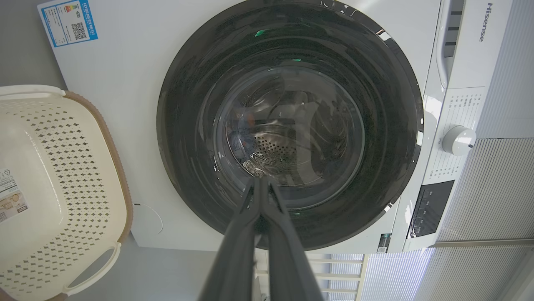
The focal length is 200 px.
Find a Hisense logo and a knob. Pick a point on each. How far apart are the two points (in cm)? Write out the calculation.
Hisense logo: pixel (481, 40), depth ≈ 27.9 cm
Knob: pixel (460, 137), depth ≈ 33.6 cm
Offset in the image plane ≈ 14.3 cm
Depth offset = 33.6 - 27.9 = 5.7 cm
Total distance = sqrt(offset in the image plane^2 + depth offset^2) = sqrt(14.3^2 + 5.7^2) = 15.4 cm
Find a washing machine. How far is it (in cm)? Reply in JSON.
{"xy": [312, 93], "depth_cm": 36.0}
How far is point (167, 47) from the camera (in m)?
0.33
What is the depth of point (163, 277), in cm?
68.6
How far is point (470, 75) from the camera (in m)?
0.30
